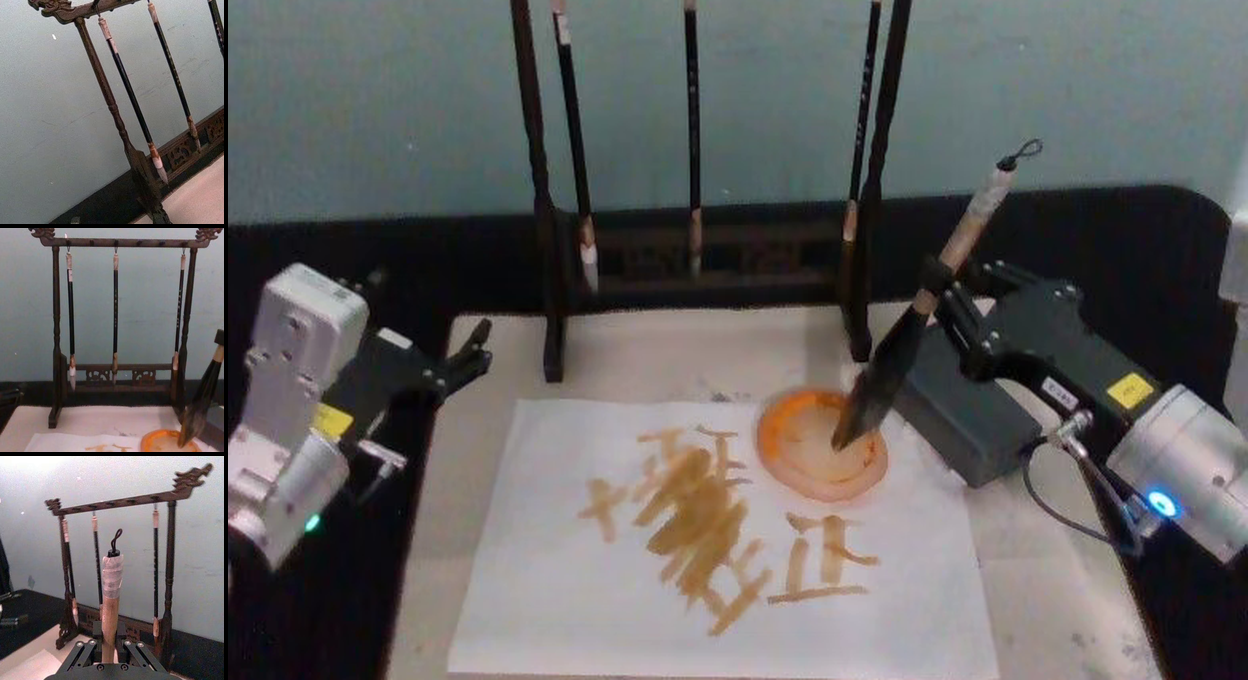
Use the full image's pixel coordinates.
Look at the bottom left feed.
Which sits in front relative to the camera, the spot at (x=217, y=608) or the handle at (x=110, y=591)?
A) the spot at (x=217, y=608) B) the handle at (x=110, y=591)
B
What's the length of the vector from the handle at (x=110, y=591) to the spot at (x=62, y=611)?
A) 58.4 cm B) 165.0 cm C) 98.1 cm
A
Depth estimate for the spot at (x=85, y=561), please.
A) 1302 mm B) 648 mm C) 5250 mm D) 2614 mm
B
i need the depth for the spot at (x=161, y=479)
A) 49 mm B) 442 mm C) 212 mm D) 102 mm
B
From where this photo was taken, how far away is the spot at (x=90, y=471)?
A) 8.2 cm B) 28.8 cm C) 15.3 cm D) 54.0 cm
D
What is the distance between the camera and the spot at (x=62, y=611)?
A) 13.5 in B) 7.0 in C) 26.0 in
C
